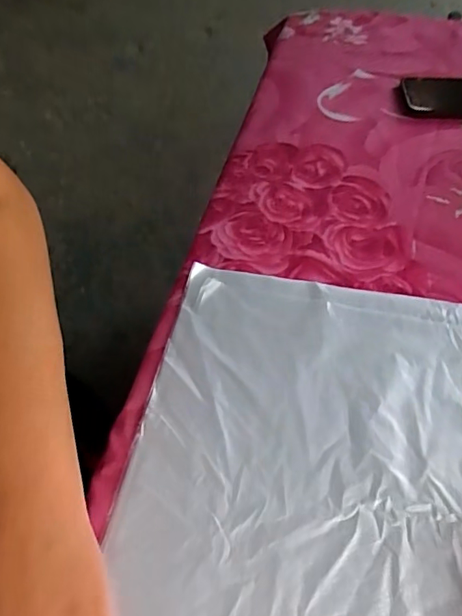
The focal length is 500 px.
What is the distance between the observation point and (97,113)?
1561 mm

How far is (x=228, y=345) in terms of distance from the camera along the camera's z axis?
1.261ft

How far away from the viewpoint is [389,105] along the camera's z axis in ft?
1.97

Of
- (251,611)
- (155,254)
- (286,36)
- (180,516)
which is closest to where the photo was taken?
(251,611)

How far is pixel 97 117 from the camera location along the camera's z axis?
5.148 feet

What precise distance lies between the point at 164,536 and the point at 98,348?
2.727 ft

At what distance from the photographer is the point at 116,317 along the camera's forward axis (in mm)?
1163

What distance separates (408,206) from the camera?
1.559 ft

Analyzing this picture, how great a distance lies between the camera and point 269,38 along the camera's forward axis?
719 mm

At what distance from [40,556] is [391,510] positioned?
0.679ft

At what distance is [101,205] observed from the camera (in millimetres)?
1453

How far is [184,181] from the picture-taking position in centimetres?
137.8

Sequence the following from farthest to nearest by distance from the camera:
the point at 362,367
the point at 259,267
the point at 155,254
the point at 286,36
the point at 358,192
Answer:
the point at 155,254, the point at 286,36, the point at 358,192, the point at 259,267, the point at 362,367

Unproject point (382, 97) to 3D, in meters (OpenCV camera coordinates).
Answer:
(0.179, -0.248, 0.597)

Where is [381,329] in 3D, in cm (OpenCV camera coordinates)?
(11.7, 1.7, 39.2)

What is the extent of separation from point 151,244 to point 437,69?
2.724ft

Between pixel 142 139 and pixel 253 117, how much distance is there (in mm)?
1052

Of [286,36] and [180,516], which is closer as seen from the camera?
[180,516]

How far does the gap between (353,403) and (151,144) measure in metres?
1.31

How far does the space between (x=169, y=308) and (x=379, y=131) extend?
307mm

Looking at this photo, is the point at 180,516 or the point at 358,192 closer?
the point at 180,516

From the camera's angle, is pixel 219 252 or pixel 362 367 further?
pixel 219 252

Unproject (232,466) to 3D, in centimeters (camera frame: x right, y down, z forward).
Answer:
(0.1, 10.4, 32.9)
